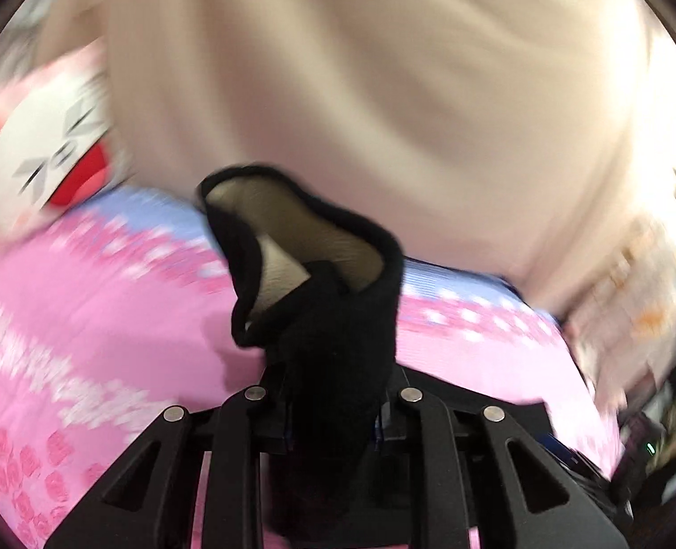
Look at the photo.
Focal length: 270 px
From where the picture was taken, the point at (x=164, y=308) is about 0.297 meters away.
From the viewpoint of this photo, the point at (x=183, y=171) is 0.417 meters away.
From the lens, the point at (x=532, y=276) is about 0.546 meters away.
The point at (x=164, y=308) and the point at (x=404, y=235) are 0.384 meters apart.
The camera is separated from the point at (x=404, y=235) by 0.453 meters.
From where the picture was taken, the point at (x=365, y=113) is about 0.309 meters away.
